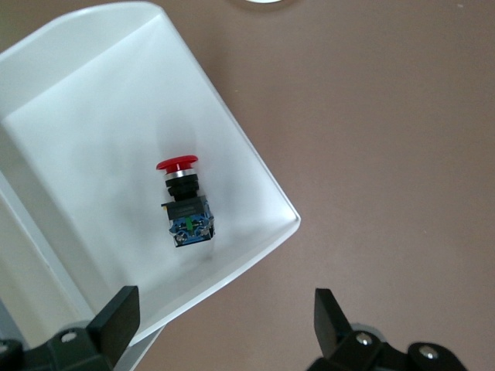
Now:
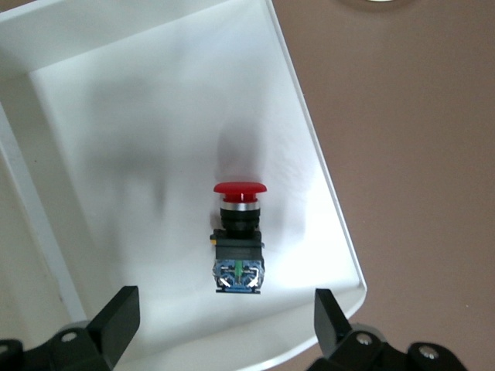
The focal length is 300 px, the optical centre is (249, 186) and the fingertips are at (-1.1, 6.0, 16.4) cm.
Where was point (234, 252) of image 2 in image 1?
[181, 211]
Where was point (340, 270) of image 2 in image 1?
[275, 208]
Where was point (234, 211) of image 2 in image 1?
[174, 178]
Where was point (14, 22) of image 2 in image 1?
out of view
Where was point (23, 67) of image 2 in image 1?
out of view
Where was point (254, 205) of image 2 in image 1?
[189, 171]
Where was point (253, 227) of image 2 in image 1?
[193, 188]
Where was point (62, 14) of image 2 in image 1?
[14, 67]
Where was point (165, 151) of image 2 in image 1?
[116, 151]
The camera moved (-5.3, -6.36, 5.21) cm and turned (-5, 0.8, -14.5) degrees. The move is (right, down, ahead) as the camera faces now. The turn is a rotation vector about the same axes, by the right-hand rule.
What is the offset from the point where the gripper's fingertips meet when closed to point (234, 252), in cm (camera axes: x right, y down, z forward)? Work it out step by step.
Same point in image 1: (181, 211)
Lens distortion: small
Without the rotation = (181, 211) rotated by (5, -0.8, 14.5) degrees = (176, 167)
Shift in y = 167 - 252 = -85 px
Pixels from centre = 167 - 186 = -19 px
Depth = (focal length * move down - pixels from centre * move ahead) / shift = (300 * (-6.36) - (-19) * 5.21) / (-85) = (-1908 - (-98.99)) / (-85) = -1809.01 / (-85) = 21.3 cm
Right of the camera = (x - centre x) * depth / focal length = (234 - 249) * 21.3 / 300 = -1.1 cm
Down from the camera = (y - centre y) * depth / focal length = (252 - 186) * 21.3 / 300 = 4.7 cm
From the fingertips = (right, down, depth) - fingertips = (-1.1, 4.7, 21.3) - (-1.1, 6.0, 16.4) = (0.0, -1.3, 4.9) cm
Between the fingers? no
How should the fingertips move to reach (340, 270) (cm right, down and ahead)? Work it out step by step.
Same point in image 1: (275, 208)
Lens distortion: small
Without the rotation = (275, 208) rotated by (5, -0.8, 14.5) degrees = (268, 187)
Shift in y = 187 - 270 = -83 px
Pixels from centre = 187 - 186 = 1 px
Depth = (focal length * move down - pixels from centre * move ahead) / shift = (300 * (-6.36) - 1 * 5.21) / (-83) = (-1908 - 5.21) / (-83) = -1913.21 / (-83) = 23.1 cm
Right of the camera = (x - centre x) * depth / focal length = (340 - 249) * 23.1 / 300 = 7.0 cm
Down from the camera = (y - centre y) * depth / focal length = (270 - 186) * 23.1 / 300 = 6.5 cm
From the fingertips = (right, down, depth) - fingertips = (7.0, 6.5, 23.1) - (-1.1, 6.0, 16.4) = (8.1, 0.5, 6.7) cm
Between the fingers? no
